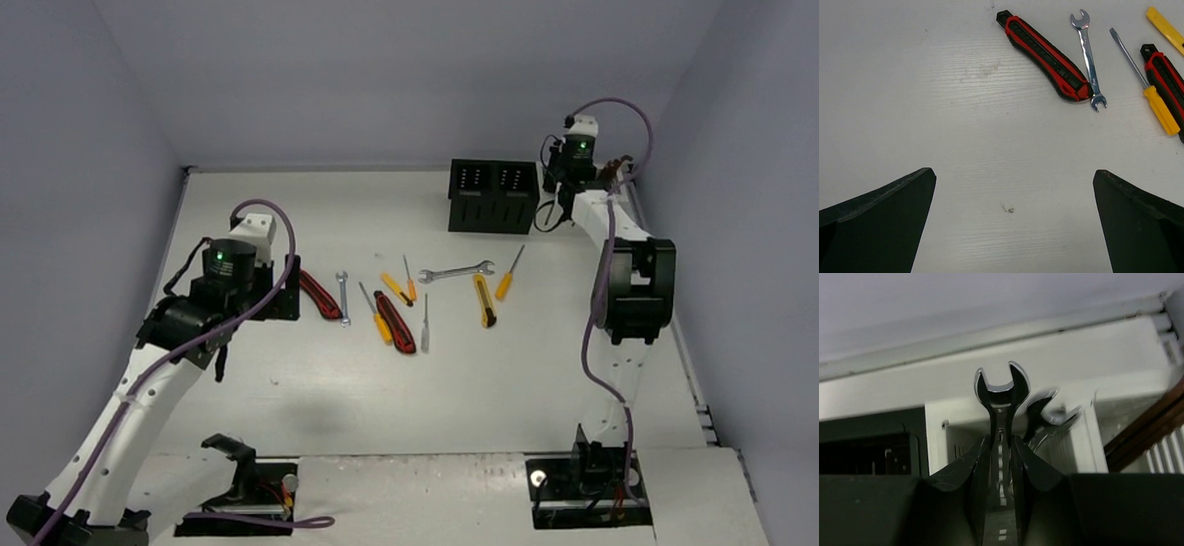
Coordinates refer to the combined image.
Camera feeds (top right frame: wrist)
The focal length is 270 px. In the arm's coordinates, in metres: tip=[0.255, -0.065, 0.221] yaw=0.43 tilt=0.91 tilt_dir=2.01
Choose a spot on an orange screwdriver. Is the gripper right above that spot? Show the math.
Orange screwdriver: pixel (1145, 84)
Spot straight below the gripper: (1019, 160)
Error right in the image ≈ 0.164 m
Error up in the image ≈ 0.100 m
Image right, in the arm's axes = (cos(yaw), sin(yaw)) = (cos(0.43), sin(0.43)) = (0.909, 0.417)
Image up, in the arm's axes = (-sin(yaw), cos(yaw)) = (-0.417, 0.909)
Move = error right × image right + error up × image up = 0.164 × (0.909, 0.417) + 0.100 × (-0.417, 0.909) = (0.107, 0.159) m
Goal = tip + move = (0.255, -0.065) + (0.107, 0.159) = (0.362, 0.094) m
Distance to move = √(0.107² + 0.159²) = 0.192 m
Lined up (within 0.02 m)? 0.192 ≥ 0.02, so no
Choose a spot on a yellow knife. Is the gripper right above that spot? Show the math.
Yellow knife: pixel (1174, 36)
Spot straight below the gripper: (1019, 160)
Error right in the image ≈ 0.199 m
Error up in the image ≈ 0.163 m
Image right, in the arm's axes = (cos(yaw), sin(yaw)) = (cos(0.43), sin(0.43)) = (0.909, 0.417)
Image up, in the arm's axes = (-sin(yaw), cos(yaw)) = (-0.417, 0.909)
Move = error right × image right + error up × image up = 0.199 × (0.909, 0.417) + 0.163 × (-0.417, 0.909) = (0.113, 0.231) m
Goal = tip + move = (0.255, -0.065) + (0.113, 0.231) = (0.368, 0.166) m
Distance to move = √(0.113² + 0.231²) = 0.257 m
Lined up (within 0.02 m)? 0.257 ≥ 0.02, so no
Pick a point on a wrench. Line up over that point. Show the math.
Wrench: pixel (1088, 58)
Spot straight below the gripper: (1019, 160)
Error right in the image ≈ 0.089 m
Error up in the image ≈ 0.135 m
Image right, in the arm's axes = (cos(yaw), sin(yaw)) = (cos(0.43), sin(0.43)) = (0.909, 0.417)
Image up, in the arm's axes = (-sin(yaw), cos(yaw)) = (-0.417, 0.909)
Move = error right × image right + error up × image up = 0.089 × (0.909, 0.417) + 0.135 × (-0.417, 0.909) = (0.025, 0.160) m
Goal = tip + move = (0.255, -0.065) + (0.025, 0.160) = (0.280, 0.095) m
Distance to move = √(0.025² + 0.160²) = 0.162 m
Lined up to begin with (within 0.02 m)? 0.162 ≥ 0.02, so no
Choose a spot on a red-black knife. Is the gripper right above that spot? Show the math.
Red-black knife: pixel (1043, 56)
Spot straight below the gripper: (1019, 160)
Error right in the image ≈ 0.029 m
Error up in the image ≈ 0.133 m
Image right, in the arm's axes = (cos(yaw), sin(yaw)) = (cos(0.43), sin(0.43)) = (0.909, 0.417)
Image up, in the arm's axes = (-sin(yaw), cos(yaw)) = (-0.417, 0.909)
Move = error right × image right + error up × image up = 0.029 × (0.909, 0.417) + 0.133 × (-0.417, 0.909) = (-0.029, 0.133) m
Goal = tip + move = (0.255, -0.065) + (-0.029, 0.133) = (0.226, 0.068) m
Distance to move = √((-0.029)² + 0.133²) = 0.136 m
Lined up (within 0.02 m)? 0.136 ≥ 0.02, so no
